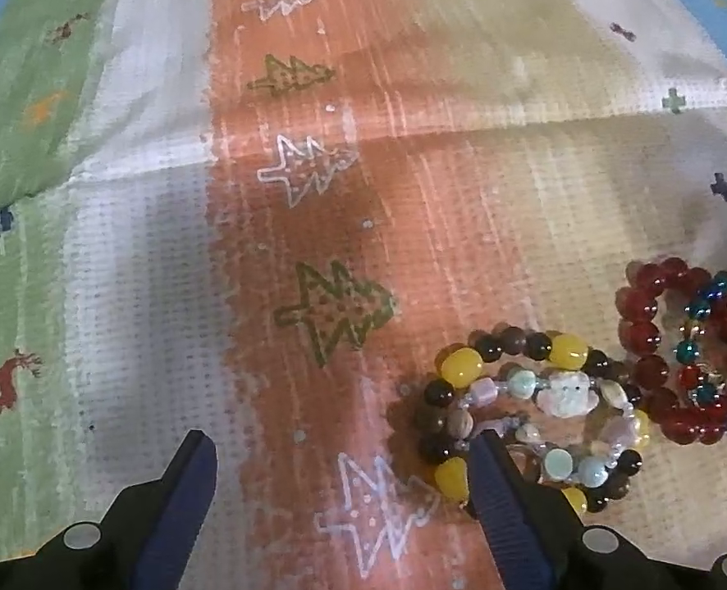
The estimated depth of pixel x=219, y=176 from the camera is 199 mm.
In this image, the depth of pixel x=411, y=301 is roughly 175 mm.
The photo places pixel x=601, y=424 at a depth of 156 mm.
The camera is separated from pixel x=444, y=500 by 149 mm.
